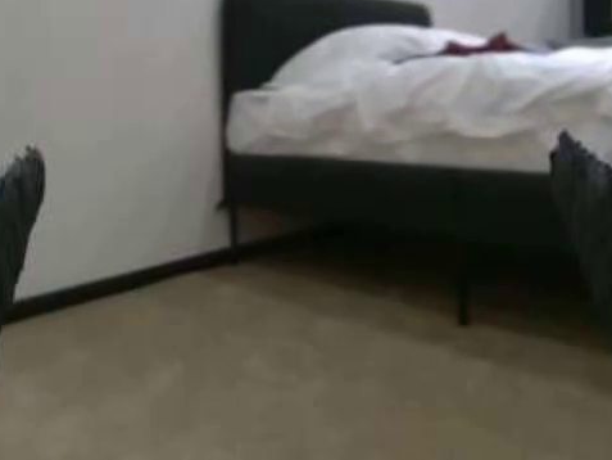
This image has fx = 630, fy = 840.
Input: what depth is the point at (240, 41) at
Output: 2436 mm.
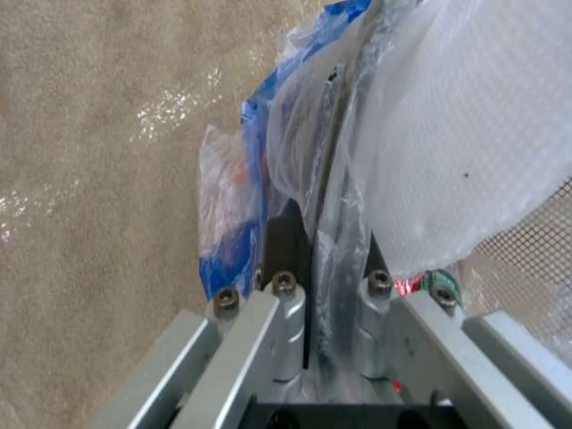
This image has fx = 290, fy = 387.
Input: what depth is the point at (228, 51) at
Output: 448 mm.
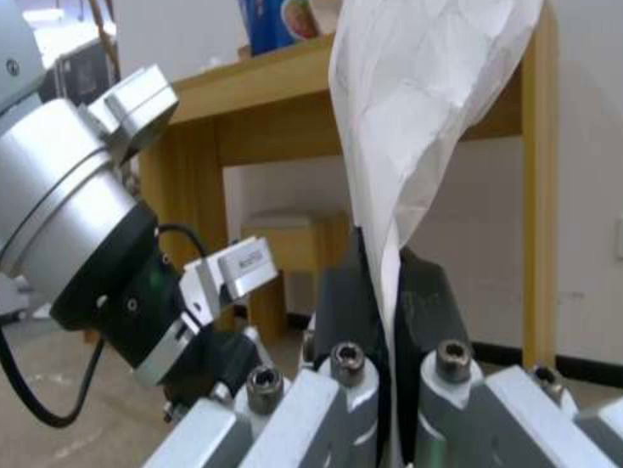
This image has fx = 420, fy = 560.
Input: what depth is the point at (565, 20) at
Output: 1138 mm.
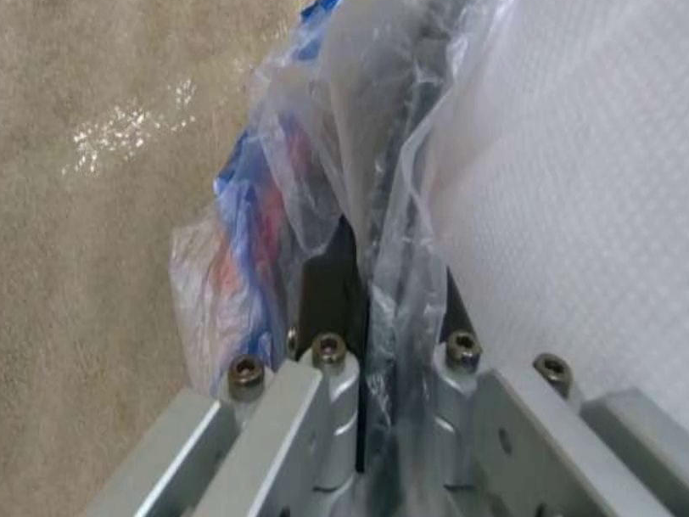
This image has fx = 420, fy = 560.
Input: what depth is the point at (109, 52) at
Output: 421 mm.
